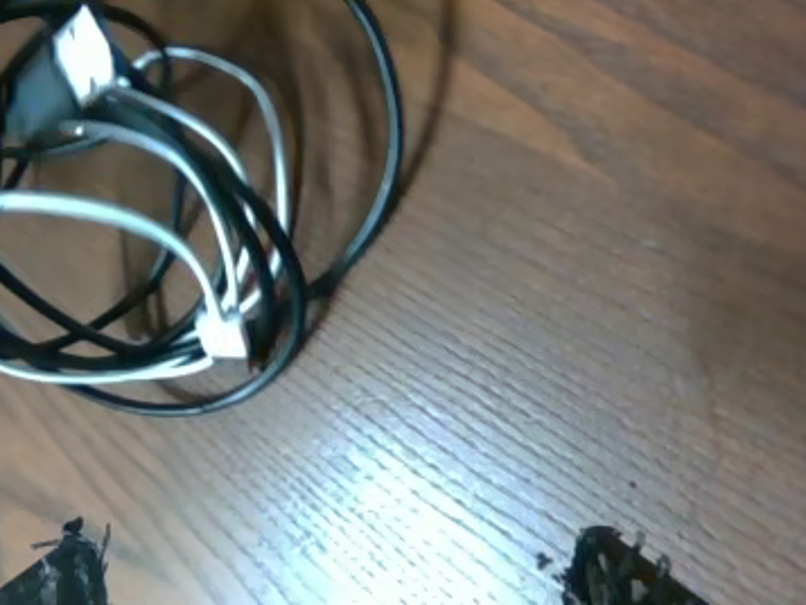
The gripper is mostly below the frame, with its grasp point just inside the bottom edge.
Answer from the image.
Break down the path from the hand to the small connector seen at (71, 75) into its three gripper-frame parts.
64 millimeters left, 54 millimeters up, 120 millimeters forward
